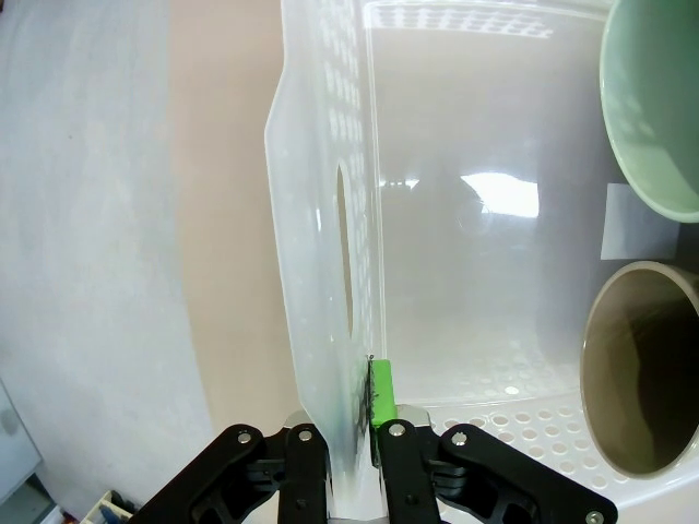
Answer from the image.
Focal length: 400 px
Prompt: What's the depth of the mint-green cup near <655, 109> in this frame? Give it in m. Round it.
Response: 0.14m.

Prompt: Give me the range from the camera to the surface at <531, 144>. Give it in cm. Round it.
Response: 18cm.

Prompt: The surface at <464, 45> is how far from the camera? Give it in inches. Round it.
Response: 6in.

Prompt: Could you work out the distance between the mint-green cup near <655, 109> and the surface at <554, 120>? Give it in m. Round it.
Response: 0.06m.

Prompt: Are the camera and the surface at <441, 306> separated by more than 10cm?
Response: Yes.

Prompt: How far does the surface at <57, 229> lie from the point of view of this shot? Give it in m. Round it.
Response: 1.38m.

